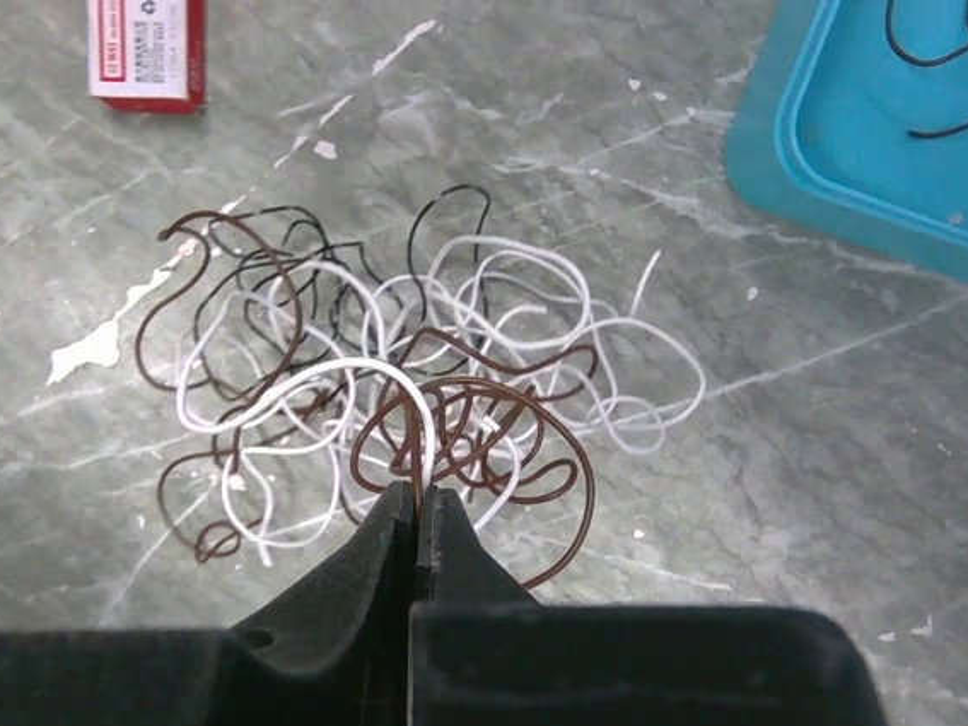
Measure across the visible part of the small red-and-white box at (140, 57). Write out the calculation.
Physical size ~ 4.2 cm
Endpoints: (89, 57), (204, 57)
Size in pixels = 204 - 89 = 115 px
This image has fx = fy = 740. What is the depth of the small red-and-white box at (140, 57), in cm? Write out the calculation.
Distance from the camera = focal length * physical size / size in pixels = 740 * 4.2 / 115 = 27.0 cm
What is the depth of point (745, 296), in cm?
29.5
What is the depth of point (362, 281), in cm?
30.0
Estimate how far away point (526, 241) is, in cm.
29.5
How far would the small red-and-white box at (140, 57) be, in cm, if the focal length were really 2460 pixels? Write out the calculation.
Distance from the camera = focal length * physical size / size in pixels = 2460 * 4.2 / 115 = 89.8 cm
